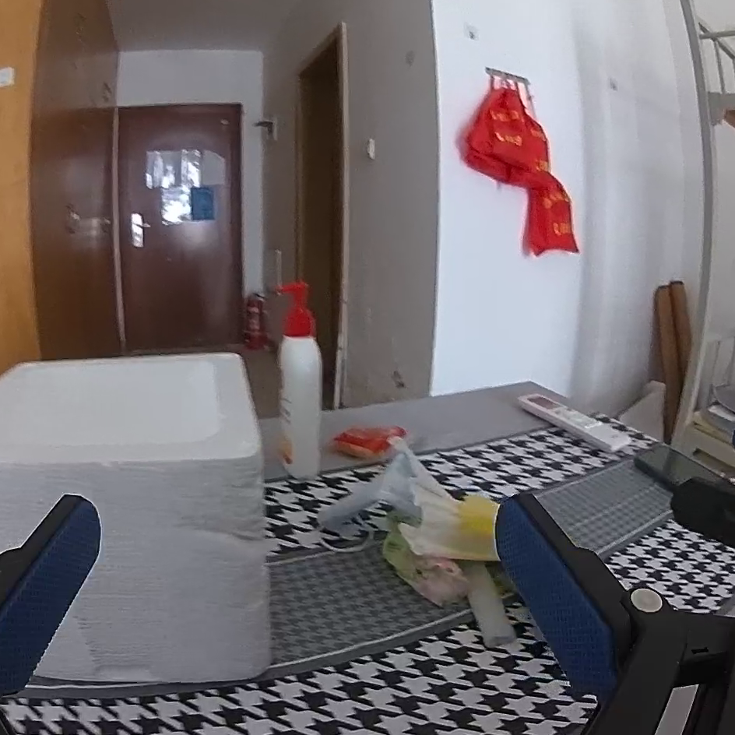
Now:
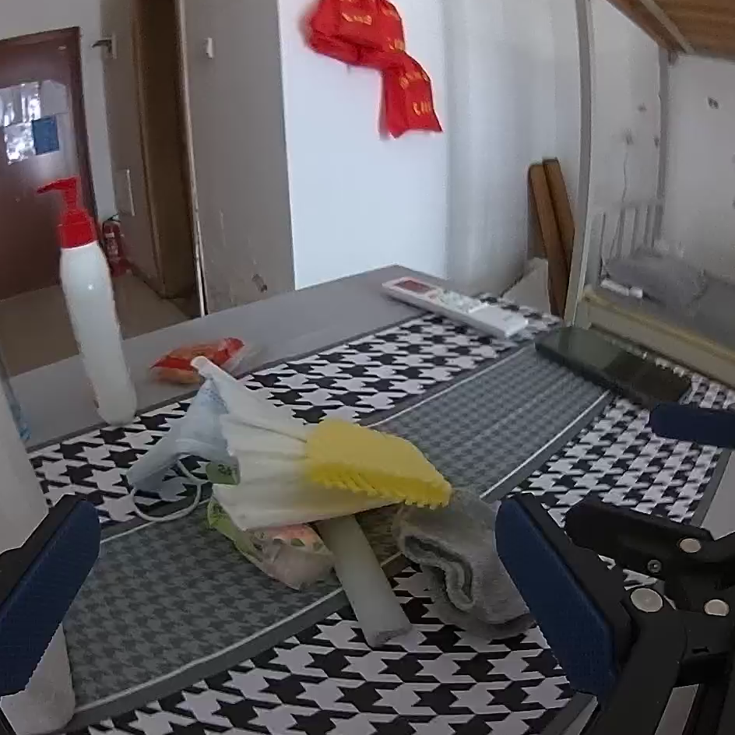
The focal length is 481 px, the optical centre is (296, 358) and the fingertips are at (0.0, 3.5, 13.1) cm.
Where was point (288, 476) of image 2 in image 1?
[451, 525]
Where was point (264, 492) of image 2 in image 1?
[435, 533]
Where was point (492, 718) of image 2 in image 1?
[561, 703]
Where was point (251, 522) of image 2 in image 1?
[425, 550]
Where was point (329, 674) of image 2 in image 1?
[456, 661]
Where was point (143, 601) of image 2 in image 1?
[326, 602]
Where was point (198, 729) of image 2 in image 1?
[360, 686]
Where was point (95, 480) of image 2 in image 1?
[285, 516]
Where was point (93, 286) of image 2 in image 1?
[310, 368]
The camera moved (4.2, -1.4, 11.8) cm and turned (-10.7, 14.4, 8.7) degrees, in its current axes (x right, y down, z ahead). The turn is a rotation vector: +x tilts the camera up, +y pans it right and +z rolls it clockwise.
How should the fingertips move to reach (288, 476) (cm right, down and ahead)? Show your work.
In image 1: (451, 525)
Lens distortion: too large to triangulate
Estimated depth ≈ 23.7 cm
Right of the camera = (x - centre x) × depth / focal length = (288 - 296) × 23.7 / 481 = -0.4 cm
Down from the camera = (y - centre y) × depth / focal length = (476 - 358) × 23.7 / 481 = 5.8 cm
Offset = (right, down, depth) - fingertips = (-0.4, 5.8, 23.7) - (0.0, 3.5, 13.1) = (-0.4, 2.3, 10.6) cm
Between the fingers? no
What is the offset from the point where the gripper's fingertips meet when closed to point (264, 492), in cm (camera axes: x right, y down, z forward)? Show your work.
In image 1: (435, 533)
Lens distortion: too large to triangulate
Estimated depth ≈ 22.5 cm
Right of the camera = (x - centre x) × depth / focal length = (264 - 296) × 22.5 / 481 = -1.5 cm
Down from the camera = (y - centre y) × depth / focal length = (492 - 358) × 22.5 / 481 = 6.3 cm
Offset = (right, down, depth) - fingertips = (-1.5, 6.3, 22.5) - (0.0, 3.5, 13.1) = (-1.5, 2.8, 9.4) cm
Between the fingers? no
